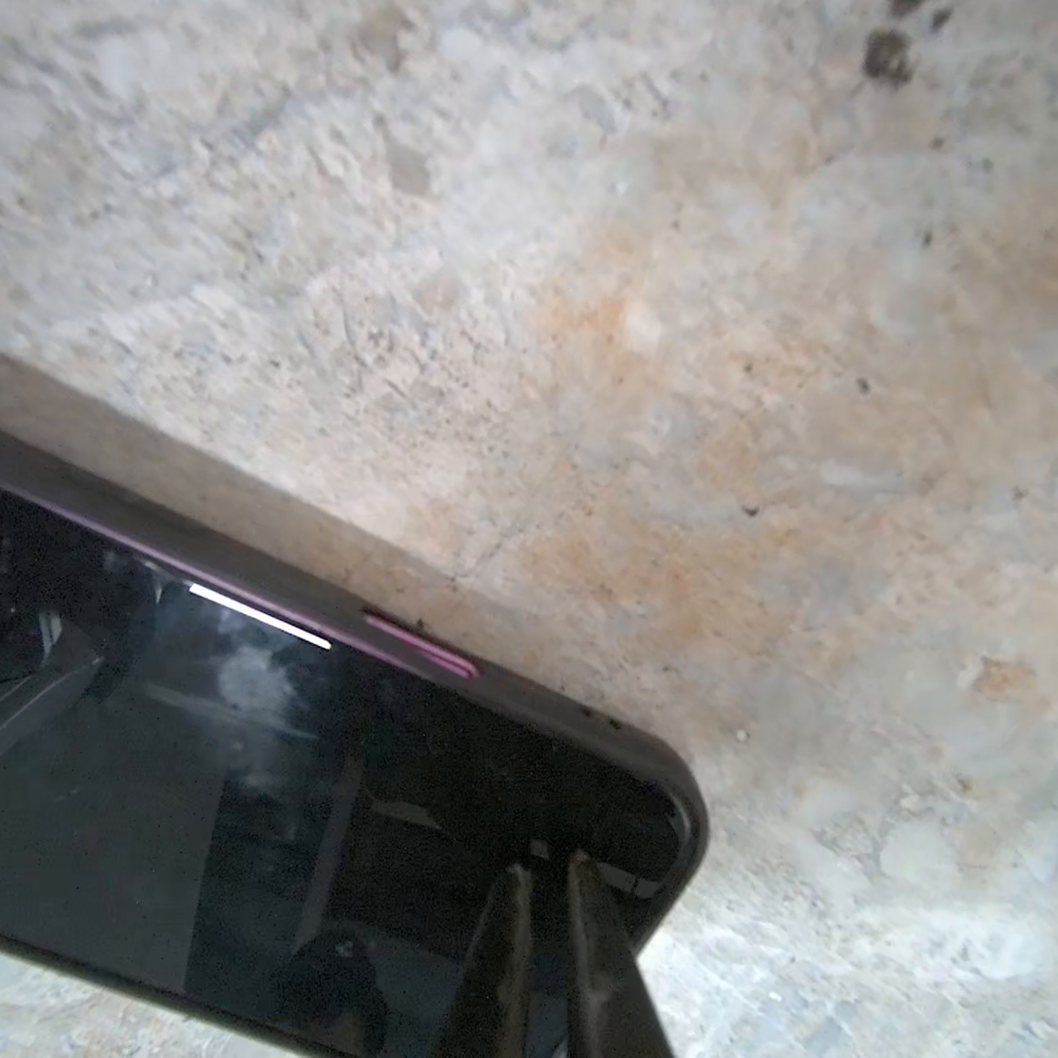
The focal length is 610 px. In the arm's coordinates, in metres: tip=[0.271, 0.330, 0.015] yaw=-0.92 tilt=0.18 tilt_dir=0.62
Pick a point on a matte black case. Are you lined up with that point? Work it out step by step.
Matte black case: pixel (112, 515)
Going straight down, the gripper lands at: (527, 897)
Error right in the picture ≈ -0.051 m
Error up in the picture ≈ 0.058 m
Picture right, in the arm's axes = (cos(yaw), sin(yaw)) = (cos(-0.92), sin(-0.92)) = (0.606, -0.796)
Picture up, in the arm's axes = (-sin(yaw), cos(yaw)) = (0.796, 0.606)
Move = error right * picture right + error up * picture up = -0.051 * (0.606, -0.796) + 0.058 * (0.796, 0.606) = (0.015, 0.076) m
Target = tip + move = (0.271, 0.330) + (0.015, 0.076) = (0.286, 0.406) m
Distance to move = sqrt(0.015^2 + 0.076^2) = 0.077 m
Lined up (within 0.02 m)? 0.077 >= 0.02, so no
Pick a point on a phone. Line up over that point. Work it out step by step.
Phone: pixel (46, 721)
Going straight down, the gripper lands at: (527, 897)
Error right in the picture ≈ -0.066 m
Error up in the picture ≈ 0.030 m
Picture right, in the arm's axes = (cos(yaw), sin(yaw)) = (cos(-0.92), sin(-0.92)) = (0.606, -0.796)
Picture up, in the arm's axes = (-sin(yaw), cos(yaw)) = (0.796, 0.606)
Move = error right * picture right + error up * picture up = -0.066 * (0.606, -0.796) + 0.030 * (0.796, 0.606) = (-0.016, 0.071) m
Target = tip + move = (0.271, 0.330) + (-0.016, 0.071) = (0.255, 0.401) m
Distance to move = sqrt((-0.016)^2 + 0.071^2) = 0.073 m
Lined up before moving (within 0.02 m)? 0.073 >= 0.02, so no
